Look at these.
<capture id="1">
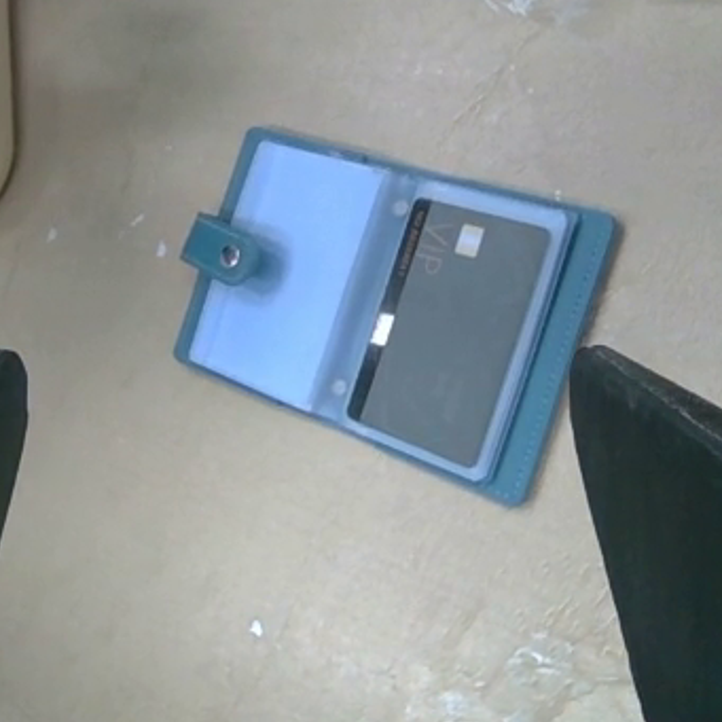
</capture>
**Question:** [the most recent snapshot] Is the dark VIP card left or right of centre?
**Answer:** right

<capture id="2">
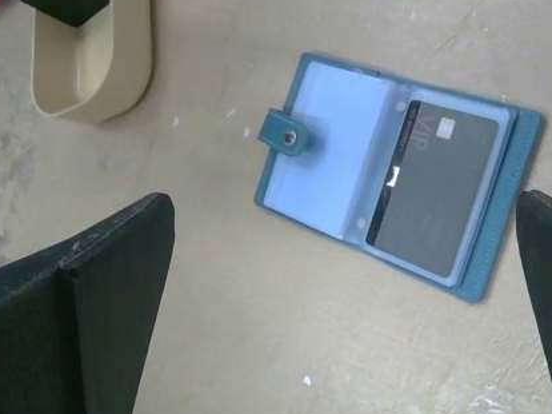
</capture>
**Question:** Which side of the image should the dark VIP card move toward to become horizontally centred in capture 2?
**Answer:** left

